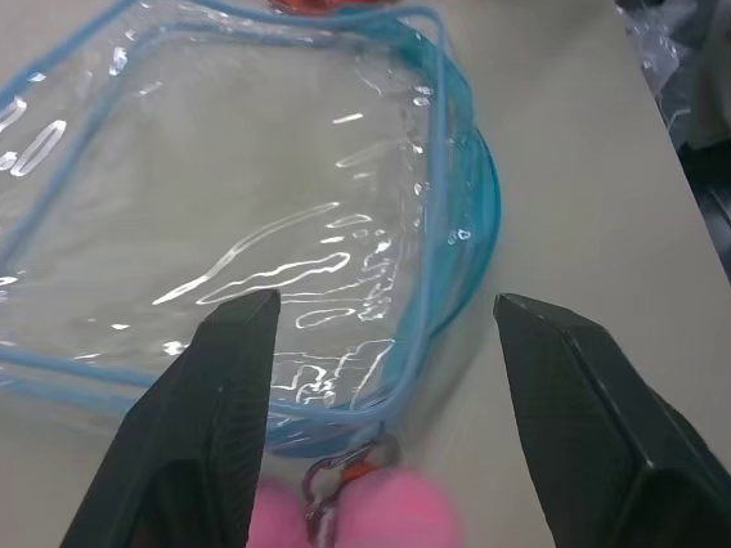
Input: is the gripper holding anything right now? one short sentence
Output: No, the jaws are open and nothing is gripped between them.
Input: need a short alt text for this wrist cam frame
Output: Open gripper above a clear pouch with blue edging
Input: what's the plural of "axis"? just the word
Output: Axes
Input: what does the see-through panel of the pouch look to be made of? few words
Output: Clear, shiny flexible plastic
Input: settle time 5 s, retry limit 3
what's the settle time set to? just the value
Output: 5 s
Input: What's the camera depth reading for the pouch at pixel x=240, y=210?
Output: 25.5 centimetres
